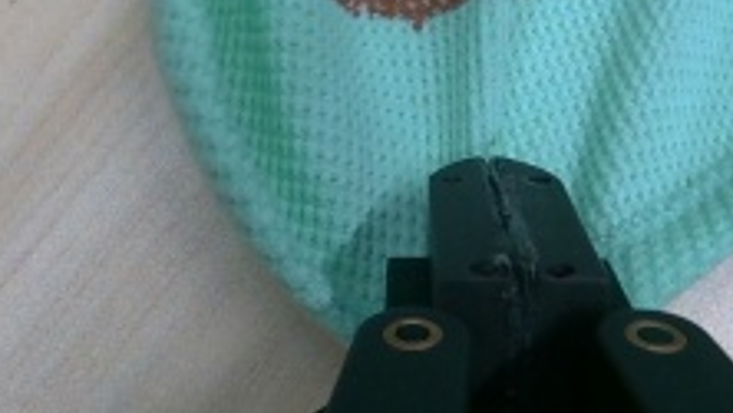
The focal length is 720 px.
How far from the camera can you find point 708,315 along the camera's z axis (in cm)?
10.4

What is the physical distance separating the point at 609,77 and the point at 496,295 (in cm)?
4.5

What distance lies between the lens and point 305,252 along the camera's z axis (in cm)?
9.5

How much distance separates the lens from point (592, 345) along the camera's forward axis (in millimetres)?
71

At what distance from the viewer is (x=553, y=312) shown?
7.5 cm

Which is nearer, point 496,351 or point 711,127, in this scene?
point 496,351

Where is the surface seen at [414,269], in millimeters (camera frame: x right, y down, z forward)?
(6, 7, 85)

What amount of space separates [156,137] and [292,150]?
32 millimetres

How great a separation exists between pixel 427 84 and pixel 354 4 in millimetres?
16

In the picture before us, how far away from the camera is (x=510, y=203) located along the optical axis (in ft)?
0.291

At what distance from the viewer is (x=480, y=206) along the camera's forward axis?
0.288 feet

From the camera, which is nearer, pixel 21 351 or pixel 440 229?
pixel 440 229

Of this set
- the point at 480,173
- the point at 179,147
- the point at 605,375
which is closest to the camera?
the point at 605,375

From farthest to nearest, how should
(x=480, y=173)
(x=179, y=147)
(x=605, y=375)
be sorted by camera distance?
(x=179, y=147)
(x=480, y=173)
(x=605, y=375)

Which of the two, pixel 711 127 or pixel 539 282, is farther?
pixel 711 127

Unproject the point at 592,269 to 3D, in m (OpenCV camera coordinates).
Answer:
(0.024, 0.007, 0.076)

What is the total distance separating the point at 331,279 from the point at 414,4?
43mm

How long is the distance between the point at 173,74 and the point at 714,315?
0.093 m

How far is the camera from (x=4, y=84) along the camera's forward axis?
12.0cm

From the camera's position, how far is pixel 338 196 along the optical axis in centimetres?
9.6

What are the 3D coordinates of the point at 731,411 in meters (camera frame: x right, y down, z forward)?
(0.031, 0.017, 0.058)

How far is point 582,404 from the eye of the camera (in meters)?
0.076

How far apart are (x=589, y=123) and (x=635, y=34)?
1.7cm
